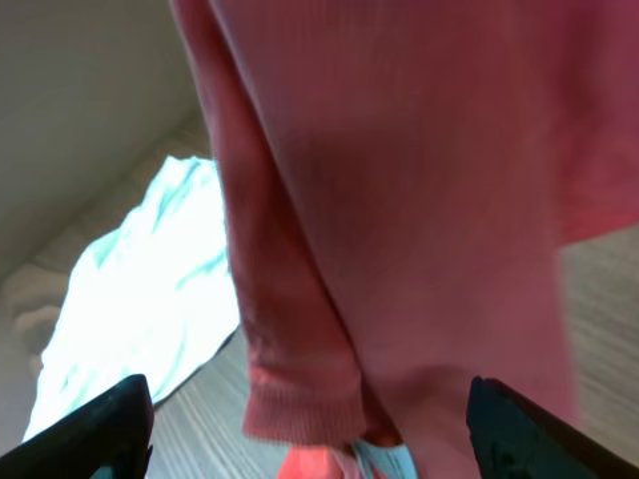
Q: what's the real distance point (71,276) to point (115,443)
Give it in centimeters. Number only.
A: 60.7
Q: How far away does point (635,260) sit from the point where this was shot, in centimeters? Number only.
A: 36.0
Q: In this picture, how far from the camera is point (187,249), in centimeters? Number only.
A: 55.0
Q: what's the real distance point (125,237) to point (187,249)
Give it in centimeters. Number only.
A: 12.7
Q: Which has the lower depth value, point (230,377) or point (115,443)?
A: point (115,443)
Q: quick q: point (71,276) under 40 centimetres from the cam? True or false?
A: false
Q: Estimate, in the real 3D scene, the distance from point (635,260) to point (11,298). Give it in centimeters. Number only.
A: 79.3
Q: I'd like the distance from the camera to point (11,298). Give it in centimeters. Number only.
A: 65.0
